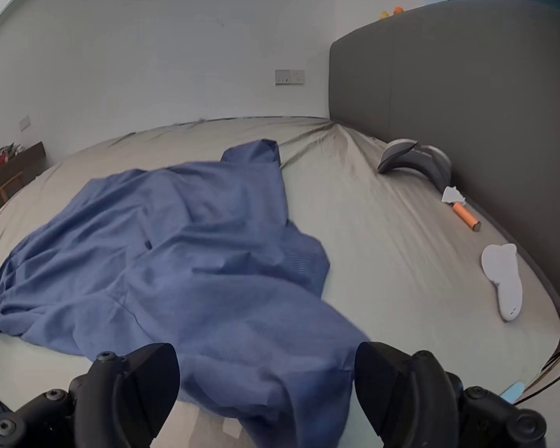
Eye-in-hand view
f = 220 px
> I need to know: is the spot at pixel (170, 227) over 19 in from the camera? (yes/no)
no
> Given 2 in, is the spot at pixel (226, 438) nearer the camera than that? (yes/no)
no
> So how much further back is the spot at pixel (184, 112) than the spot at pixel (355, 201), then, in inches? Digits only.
34.0
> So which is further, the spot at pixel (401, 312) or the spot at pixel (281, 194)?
spot at pixel (281, 194)
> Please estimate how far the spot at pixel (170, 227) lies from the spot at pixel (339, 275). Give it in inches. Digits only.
8.6
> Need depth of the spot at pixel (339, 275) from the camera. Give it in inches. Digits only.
8.6
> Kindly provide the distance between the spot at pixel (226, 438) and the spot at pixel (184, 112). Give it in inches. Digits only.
59.8
